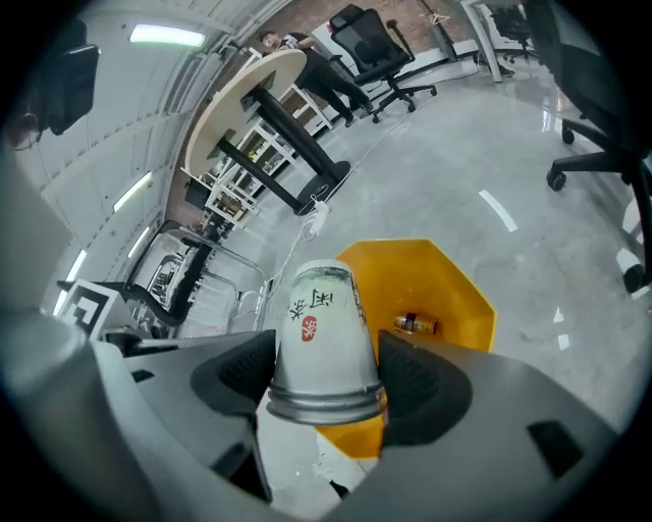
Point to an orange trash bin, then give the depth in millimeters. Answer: (442, 281), 168 mm
